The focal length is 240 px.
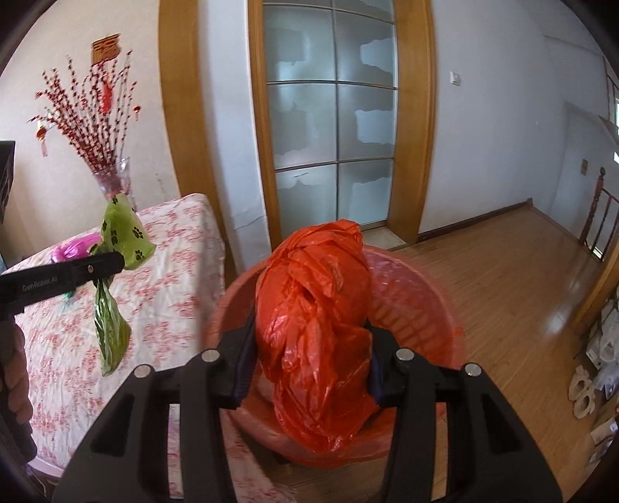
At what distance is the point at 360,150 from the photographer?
4.635 feet

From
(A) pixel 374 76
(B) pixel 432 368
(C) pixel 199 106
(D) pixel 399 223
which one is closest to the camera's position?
(B) pixel 432 368

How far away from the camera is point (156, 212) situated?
479 mm

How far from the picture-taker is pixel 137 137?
2.218 feet

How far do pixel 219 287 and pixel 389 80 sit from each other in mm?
1570

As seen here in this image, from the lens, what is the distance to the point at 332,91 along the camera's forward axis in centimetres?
113.7

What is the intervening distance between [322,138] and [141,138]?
3.221 feet

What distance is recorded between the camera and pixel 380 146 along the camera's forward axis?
1447 millimetres

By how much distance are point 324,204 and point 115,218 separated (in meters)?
1.43

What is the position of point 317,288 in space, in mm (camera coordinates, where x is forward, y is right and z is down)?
(87, 3, 13)

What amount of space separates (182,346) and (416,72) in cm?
162.0

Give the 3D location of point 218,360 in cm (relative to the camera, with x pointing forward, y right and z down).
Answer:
(7.2, -3.1, 3.7)

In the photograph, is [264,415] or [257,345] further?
[264,415]

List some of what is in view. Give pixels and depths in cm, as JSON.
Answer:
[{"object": "crumpled orange plastic bag", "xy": [313, 310], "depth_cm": 8.1}, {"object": "orange basket", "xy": [418, 310], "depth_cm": 29.0}]

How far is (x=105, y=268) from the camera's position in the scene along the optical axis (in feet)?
0.44

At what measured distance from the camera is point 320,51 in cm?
96.7

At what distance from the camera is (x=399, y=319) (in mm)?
333

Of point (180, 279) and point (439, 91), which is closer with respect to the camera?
point (180, 279)
